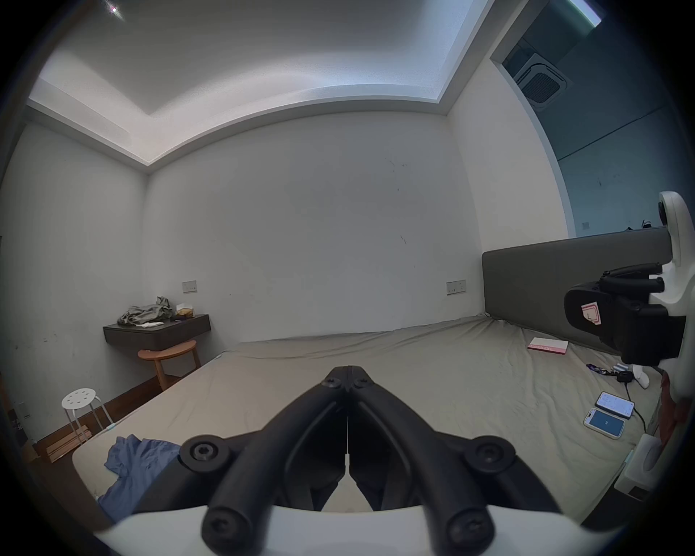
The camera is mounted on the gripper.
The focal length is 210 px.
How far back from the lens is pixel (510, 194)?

1.008 m.

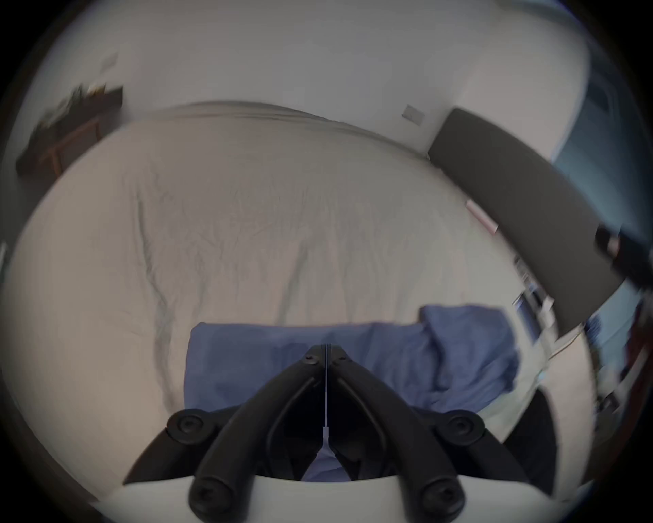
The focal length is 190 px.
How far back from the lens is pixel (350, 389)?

0.068 m.

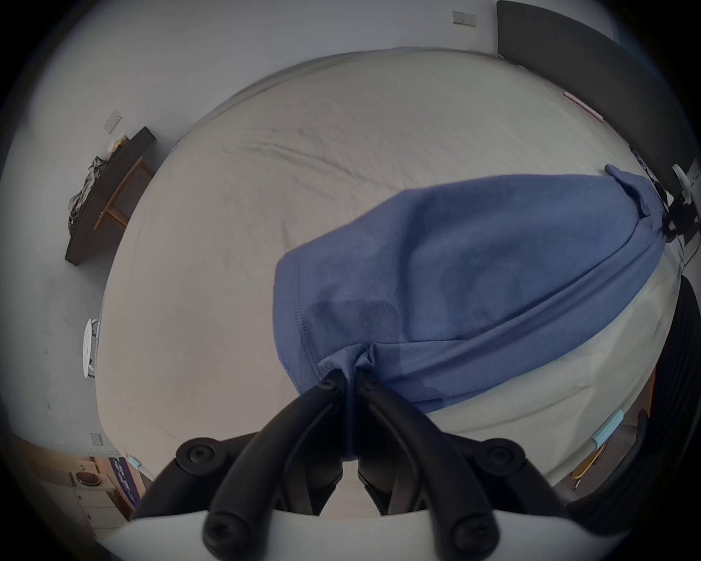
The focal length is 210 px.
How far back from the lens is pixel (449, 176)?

0.172 m.

